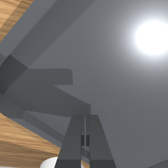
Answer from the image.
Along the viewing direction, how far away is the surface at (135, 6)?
Approx. 0.066 metres.
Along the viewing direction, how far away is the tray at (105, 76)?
Approx. 0.086 metres.
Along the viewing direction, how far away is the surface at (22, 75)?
Approx. 0.085 metres.
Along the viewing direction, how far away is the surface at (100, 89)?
Approx. 0.091 metres.
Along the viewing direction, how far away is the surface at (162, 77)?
Approx. 0.087 metres.
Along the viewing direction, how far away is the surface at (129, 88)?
Approx. 0.091 metres.
